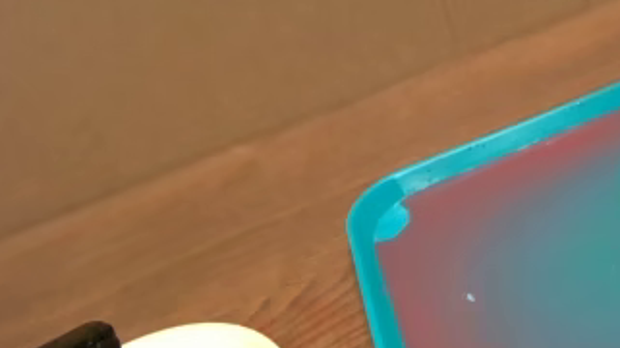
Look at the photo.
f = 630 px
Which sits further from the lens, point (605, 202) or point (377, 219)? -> point (377, 219)
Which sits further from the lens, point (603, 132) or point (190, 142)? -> point (190, 142)
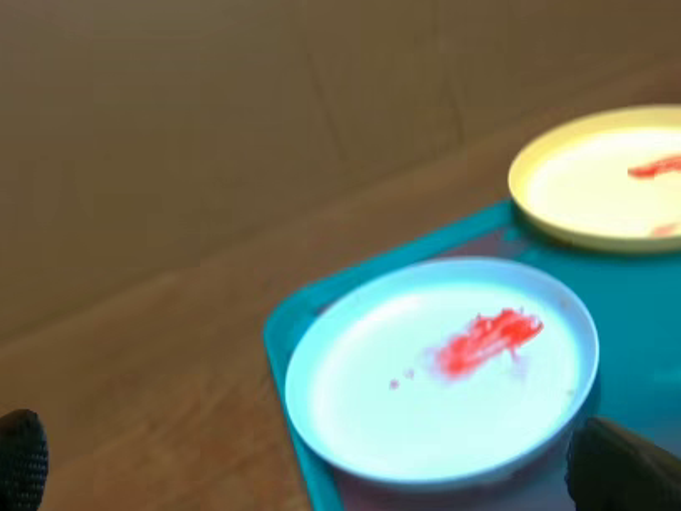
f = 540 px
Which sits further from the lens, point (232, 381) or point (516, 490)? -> point (232, 381)
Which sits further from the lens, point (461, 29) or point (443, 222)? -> point (461, 29)
